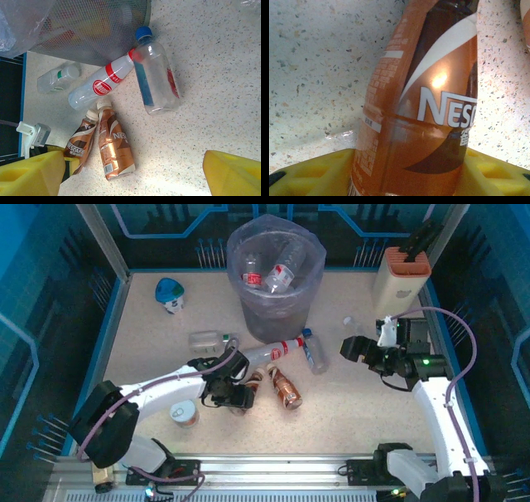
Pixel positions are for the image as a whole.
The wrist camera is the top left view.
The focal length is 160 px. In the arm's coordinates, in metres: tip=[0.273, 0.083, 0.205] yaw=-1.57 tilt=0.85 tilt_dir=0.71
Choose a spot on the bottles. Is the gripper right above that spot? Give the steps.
Bottles: at (114, 147)
Where the gripper would land: (208, 135)
Offset right in the picture ≈ -0.153 m
Offset up in the picture ≈ -0.022 m
Picture right, in the arm's axes = (cos(yaw), sin(yaw)) = (cos(-1.57), sin(-1.57)) = (0.001, -1.000)
Picture up, in the arm's axes = (-sin(yaw), cos(yaw)) = (1.000, 0.001)
Move = offset right · picture right + offset up · picture up = -0.153 · (0.001, -1.000) + (-0.022) · (1.000, 0.001) = (-0.022, 0.153) m
New position = tip + move = (0.273, 0.083) + (-0.022, 0.153) = (0.251, 0.236) m
Distance to move = √((-0.022)² + 0.153²) = 0.155 m
Lined up (within 0.02 m)? 0.155 ≥ 0.02, so no
